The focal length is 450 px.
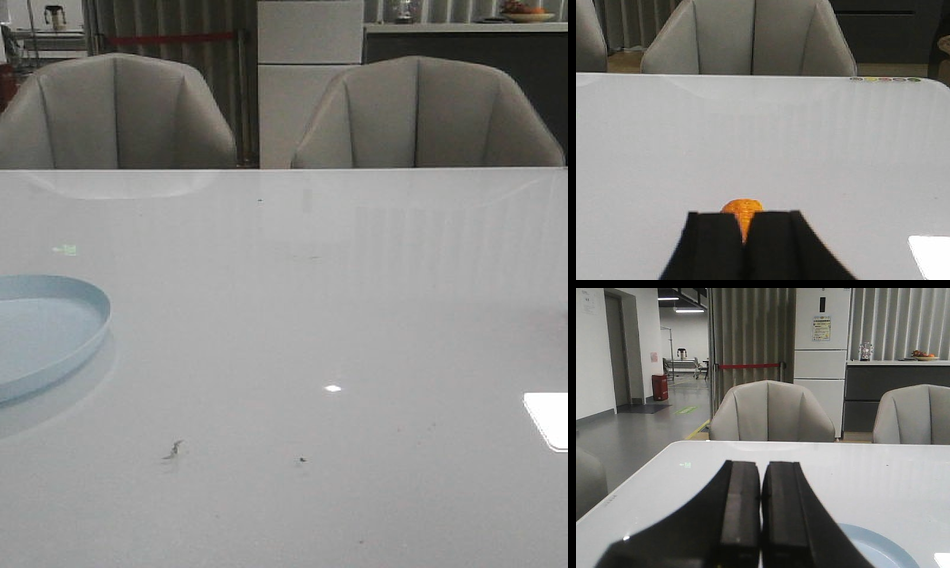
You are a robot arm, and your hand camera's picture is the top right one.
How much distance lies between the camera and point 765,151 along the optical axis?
594 mm

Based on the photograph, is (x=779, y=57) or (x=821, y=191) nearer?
(x=821, y=191)

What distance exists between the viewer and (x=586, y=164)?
1.785 ft

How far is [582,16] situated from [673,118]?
1.851 feet

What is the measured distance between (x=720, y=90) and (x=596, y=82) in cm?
24.3

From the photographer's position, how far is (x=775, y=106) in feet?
2.471

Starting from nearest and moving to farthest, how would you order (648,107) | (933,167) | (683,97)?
1. (933,167)
2. (648,107)
3. (683,97)

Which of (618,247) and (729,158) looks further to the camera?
(729,158)

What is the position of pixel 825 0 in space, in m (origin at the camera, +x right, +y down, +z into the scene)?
(0.143, -0.322, 1.033)

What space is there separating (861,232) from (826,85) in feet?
1.527

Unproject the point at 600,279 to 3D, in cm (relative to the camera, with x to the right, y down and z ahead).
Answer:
(-13.4, 11.5, 36.7)

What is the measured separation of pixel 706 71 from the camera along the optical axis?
3.387 feet

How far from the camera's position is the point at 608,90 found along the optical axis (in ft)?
2.619

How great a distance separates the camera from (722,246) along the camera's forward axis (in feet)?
0.316

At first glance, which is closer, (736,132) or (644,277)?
(644,277)

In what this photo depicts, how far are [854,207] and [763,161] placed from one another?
0.451 feet

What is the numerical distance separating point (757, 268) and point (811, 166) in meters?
0.471

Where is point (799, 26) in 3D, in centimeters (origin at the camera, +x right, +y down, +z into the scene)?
(8.4, -26.1, 102.0)

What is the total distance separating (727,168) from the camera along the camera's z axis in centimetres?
54.8

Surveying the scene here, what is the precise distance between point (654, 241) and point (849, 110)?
1.427 ft

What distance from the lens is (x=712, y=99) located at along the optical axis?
30.56 inches

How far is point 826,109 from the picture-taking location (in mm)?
746

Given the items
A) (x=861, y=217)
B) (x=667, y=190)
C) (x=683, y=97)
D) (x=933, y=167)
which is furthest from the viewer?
(x=683, y=97)
